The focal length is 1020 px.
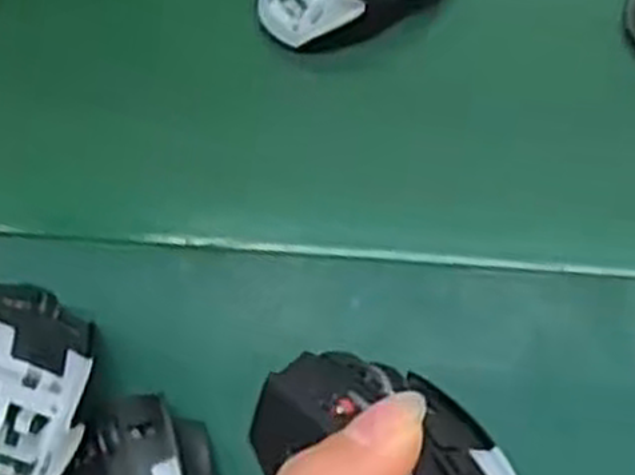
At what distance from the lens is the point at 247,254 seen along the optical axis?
1.804 ft

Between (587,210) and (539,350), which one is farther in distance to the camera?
(587,210)

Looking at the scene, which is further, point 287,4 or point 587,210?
point 587,210

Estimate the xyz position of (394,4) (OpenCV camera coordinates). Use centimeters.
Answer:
(4.4, -12.8, 58.4)

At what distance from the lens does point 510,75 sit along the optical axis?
0.823 m

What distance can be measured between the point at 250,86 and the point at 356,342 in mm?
330

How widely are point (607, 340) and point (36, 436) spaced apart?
0.278 m

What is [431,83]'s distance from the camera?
0.827 m

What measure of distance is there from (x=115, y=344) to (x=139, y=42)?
11.15 inches

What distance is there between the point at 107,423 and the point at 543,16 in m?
0.492

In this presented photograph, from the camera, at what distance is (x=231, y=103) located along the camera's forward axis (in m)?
0.803

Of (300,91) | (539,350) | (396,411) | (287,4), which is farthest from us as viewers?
(300,91)

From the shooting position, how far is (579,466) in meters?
0.494

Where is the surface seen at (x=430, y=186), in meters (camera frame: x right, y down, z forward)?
(0.094, -0.042, 0.848)

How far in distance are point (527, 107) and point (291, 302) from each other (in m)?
0.372

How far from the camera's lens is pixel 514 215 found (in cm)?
84.6

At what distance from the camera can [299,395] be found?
0.263 m

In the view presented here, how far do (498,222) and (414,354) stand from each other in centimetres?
35.5

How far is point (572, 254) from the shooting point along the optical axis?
836 mm

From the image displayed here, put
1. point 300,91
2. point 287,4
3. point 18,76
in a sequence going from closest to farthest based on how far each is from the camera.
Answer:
point 287,4
point 18,76
point 300,91

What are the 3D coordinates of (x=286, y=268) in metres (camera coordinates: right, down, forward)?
(-0.016, 0.017, 0.540)

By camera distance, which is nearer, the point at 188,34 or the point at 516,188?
the point at 188,34

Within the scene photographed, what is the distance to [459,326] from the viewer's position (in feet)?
1.698
